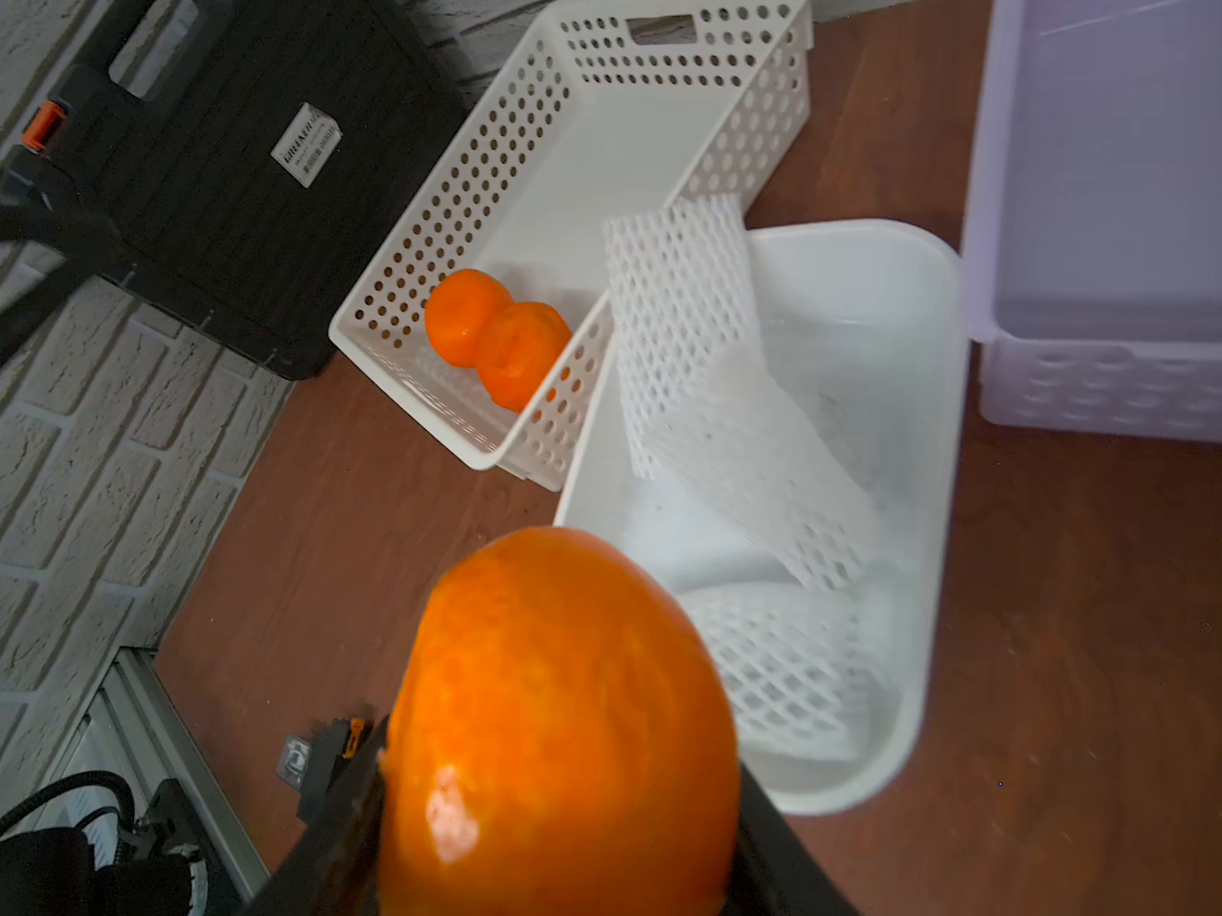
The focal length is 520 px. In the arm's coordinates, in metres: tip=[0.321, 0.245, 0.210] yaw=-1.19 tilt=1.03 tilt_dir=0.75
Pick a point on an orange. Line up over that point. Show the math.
Orange: pixel (467, 298)
Going straight down, the gripper lands at: (550, 741)
Error right in the image ~ -0.163 m
Error up in the image ~ 0.281 m
Image right, in the arm's axes = (cos(yaw), sin(yaw)) = (cos(-1.19), sin(-1.19)) = (0.372, -0.928)
Image up, in the arm's axes = (-sin(yaw), cos(yaw)) = (0.928, 0.372)
Move = error right * image right + error up * image up = -0.163 * (0.372, -0.928) + 0.281 * (0.928, 0.372) = (0.200, 0.256) m
New position = tip + move = (0.321, 0.245) + (0.200, 0.256) = (0.521, 0.501) m
Distance to move = sqrt(0.200**2 + 0.256**2) = 0.325 m
Lined up to begin with (within 0.02 m)? 0.325 >= 0.02, so no
